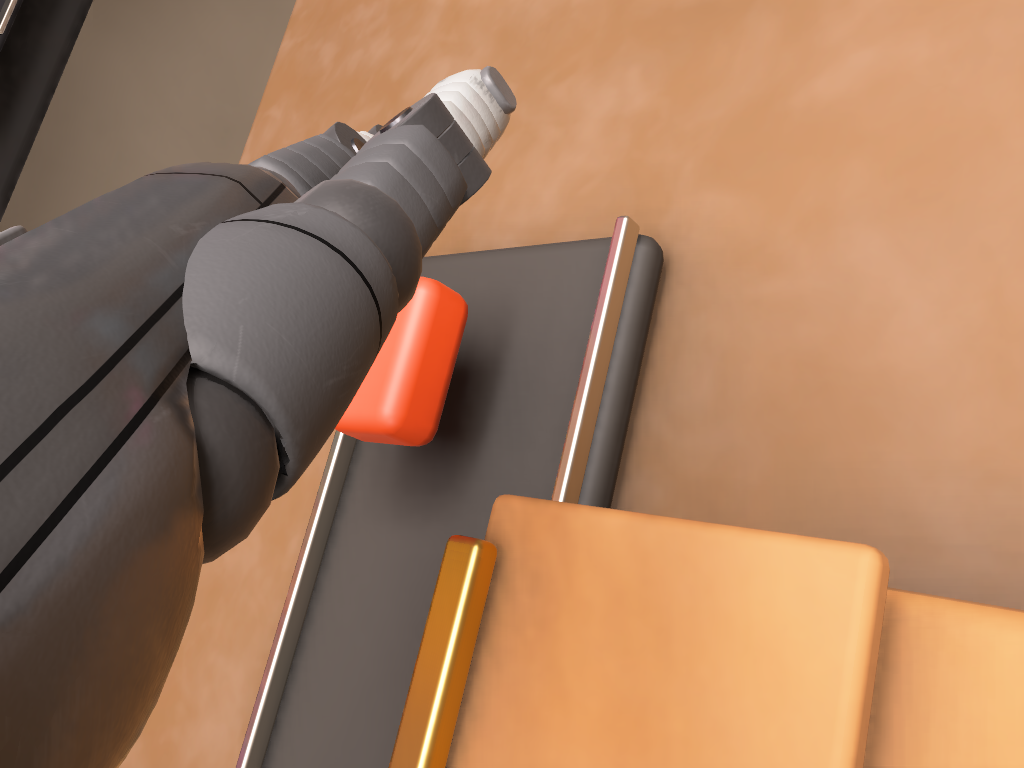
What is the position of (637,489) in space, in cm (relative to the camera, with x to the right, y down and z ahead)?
(4.4, 3.7, 31.2)

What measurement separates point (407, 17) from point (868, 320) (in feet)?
1.18

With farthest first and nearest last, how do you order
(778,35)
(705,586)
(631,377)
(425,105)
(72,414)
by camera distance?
1. (778,35)
2. (631,377)
3. (705,586)
4. (425,105)
5. (72,414)

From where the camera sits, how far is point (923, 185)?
284 millimetres

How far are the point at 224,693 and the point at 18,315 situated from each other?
0.40 m

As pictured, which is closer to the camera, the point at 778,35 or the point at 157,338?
the point at 157,338

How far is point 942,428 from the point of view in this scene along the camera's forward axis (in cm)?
25.5

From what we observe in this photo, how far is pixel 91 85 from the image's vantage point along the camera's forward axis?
160.7cm

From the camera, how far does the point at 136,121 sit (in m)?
1.67

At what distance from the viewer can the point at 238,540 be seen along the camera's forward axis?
3.13 inches

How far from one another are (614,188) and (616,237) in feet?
0.18

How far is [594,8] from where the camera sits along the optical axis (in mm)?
418

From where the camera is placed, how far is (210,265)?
0.08m

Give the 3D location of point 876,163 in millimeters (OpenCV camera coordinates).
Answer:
(123, -74, 297)

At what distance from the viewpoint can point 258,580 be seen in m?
0.43

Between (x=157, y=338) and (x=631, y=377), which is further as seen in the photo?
(x=631, y=377)

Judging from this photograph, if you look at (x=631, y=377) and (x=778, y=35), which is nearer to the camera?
(x=631, y=377)

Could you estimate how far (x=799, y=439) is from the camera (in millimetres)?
281

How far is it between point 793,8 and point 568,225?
4.76 inches

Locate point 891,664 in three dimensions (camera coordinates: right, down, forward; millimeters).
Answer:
(84, 62, 196)

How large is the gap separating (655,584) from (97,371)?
0.17 m

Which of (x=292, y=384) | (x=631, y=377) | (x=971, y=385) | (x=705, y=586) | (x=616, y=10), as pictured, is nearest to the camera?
(x=292, y=384)
